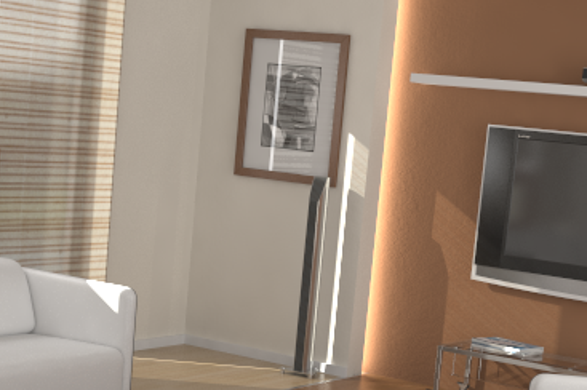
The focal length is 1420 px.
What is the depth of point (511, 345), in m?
7.819
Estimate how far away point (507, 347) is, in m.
7.821
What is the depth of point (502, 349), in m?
7.823
